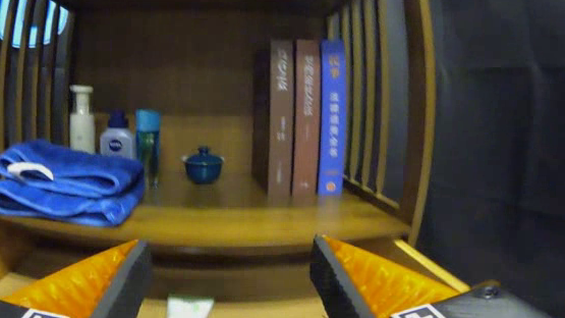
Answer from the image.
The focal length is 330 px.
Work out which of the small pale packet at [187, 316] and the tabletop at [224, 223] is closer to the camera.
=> small pale packet
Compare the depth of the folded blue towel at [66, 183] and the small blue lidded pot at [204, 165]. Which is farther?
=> small blue lidded pot
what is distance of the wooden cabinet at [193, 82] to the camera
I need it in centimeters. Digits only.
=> 61.0
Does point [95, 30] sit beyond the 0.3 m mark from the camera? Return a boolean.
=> true
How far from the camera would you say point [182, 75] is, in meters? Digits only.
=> 0.604
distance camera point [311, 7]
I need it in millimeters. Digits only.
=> 564
